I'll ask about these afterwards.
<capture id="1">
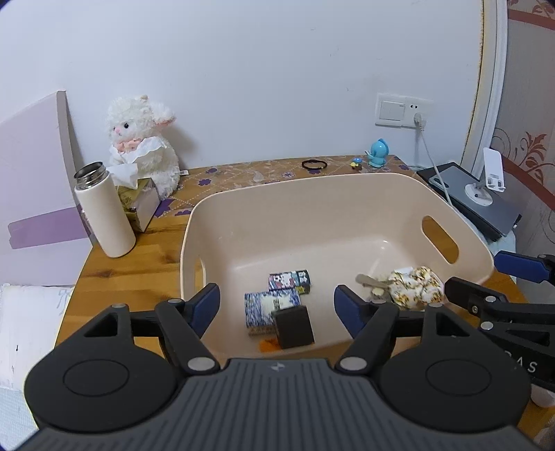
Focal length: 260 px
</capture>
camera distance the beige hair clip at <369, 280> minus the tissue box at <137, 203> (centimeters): -7.7
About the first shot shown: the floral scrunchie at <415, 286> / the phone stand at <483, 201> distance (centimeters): 49.6
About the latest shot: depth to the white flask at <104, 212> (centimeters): 31.8
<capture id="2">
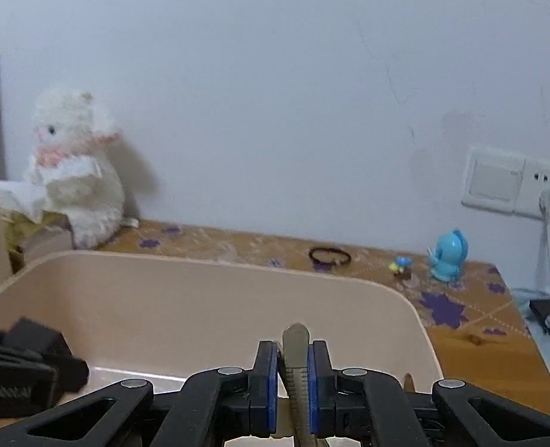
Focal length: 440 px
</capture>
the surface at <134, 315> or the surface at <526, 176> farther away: surface at <526, 176>
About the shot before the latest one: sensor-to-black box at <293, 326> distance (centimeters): 23.6
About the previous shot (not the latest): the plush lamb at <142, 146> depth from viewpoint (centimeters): 42.8
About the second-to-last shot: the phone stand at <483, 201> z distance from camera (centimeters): 53.2
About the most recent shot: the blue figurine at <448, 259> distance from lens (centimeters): 54.9
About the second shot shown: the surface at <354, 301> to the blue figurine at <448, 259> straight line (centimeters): 28.6
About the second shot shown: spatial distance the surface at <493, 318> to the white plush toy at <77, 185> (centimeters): 55.6
